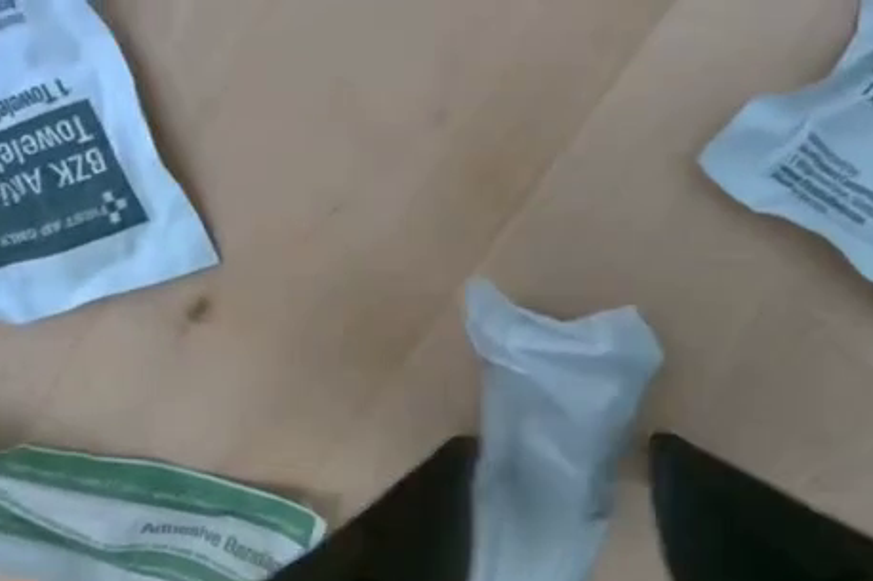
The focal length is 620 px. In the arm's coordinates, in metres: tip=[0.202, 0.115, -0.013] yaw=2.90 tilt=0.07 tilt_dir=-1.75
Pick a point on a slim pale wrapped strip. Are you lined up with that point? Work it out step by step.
Slim pale wrapped strip: at (544, 448)
Spot straight below the gripper: (557, 456)
Offset right in the image ≈ -0.003 m
Offset up in the image ≈ 0.004 m
Image right, in the arm's axes = (cos(yaw), sin(yaw)) = (cos(2.90), sin(2.90)) = (-0.971, 0.239)
Image up, in the arm's axes = (-sin(yaw), cos(yaw)) = (-0.239, -0.971)
Move = offset right × image right + offset up × image up = -0.003 × (-0.971, 0.239) + 0.004 × (-0.239, -0.971) = (0.002, -0.005) m
Goal = tip + move = (0.202, 0.115) + (0.002, -0.005) = (0.204, 0.110) m
Length of the move = √(0.002² + (-0.005)²) = 0.005 m
Lined up (within 0.02 m)? 0.005 < 0.02, so yes
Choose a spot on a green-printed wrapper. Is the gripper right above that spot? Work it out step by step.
Green-printed wrapper: at (79, 503)
Spot straight below the gripper: (557, 456)
Offset right in the image ≈ -0.085 m
Offset up in the image ≈ -0.009 m
Image right, in the arm's axes = (cos(yaw), sin(yaw)) = (cos(2.90), sin(2.90)) = (-0.971, 0.239)
Image up, in the arm's axes = (-sin(yaw), cos(yaw)) = (-0.239, -0.971)
Move = offset right × image right + offset up × image up = -0.085 × (-0.971, 0.239) + (-0.009) × (-0.239, -0.971) = (0.085, -0.012) m
Goal = tip + move = (0.202, 0.115) + (0.085, -0.012) = (0.287, 0.103) m
Length of the move = √(0.085² + (-0.012)²) = 0.086 m
Lined up (within 0.02 m)? 0.086 ≥ 0.02, so no
